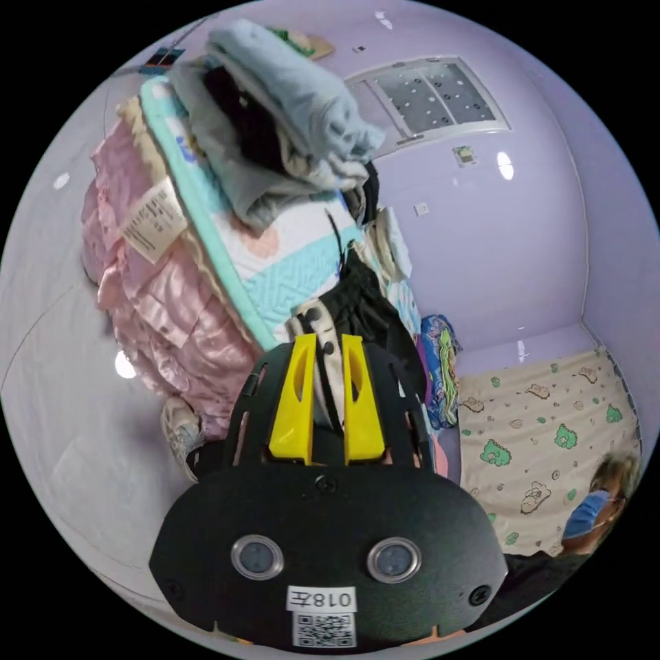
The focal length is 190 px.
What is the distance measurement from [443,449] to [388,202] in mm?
2605

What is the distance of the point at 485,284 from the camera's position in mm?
1806

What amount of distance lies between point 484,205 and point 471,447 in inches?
94.11

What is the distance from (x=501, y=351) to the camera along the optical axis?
80.41 inches

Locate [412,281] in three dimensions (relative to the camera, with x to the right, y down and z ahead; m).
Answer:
(0.924, -0.624, 2.084)

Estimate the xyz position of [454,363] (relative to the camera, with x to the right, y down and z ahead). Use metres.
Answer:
(1.494, 0.340, 2.075)

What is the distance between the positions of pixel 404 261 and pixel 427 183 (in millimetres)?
1398

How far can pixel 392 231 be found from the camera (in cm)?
75.4

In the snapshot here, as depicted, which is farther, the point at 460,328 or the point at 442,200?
the point at 460,328

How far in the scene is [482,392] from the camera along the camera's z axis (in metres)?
1.74

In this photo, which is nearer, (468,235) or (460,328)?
(468,235)

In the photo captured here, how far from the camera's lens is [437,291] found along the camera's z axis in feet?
6.77

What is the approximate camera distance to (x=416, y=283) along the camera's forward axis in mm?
2091

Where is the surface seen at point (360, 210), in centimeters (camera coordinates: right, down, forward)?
(10.6, -47.1, 63.7)

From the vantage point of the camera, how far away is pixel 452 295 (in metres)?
2.03

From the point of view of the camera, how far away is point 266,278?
24.3 cm

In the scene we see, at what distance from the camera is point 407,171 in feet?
4.63

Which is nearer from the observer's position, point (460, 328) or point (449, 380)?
point (449, 380)

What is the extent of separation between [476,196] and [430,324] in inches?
59.96

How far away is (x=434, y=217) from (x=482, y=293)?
106.6cm

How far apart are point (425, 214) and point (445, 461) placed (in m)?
2.37
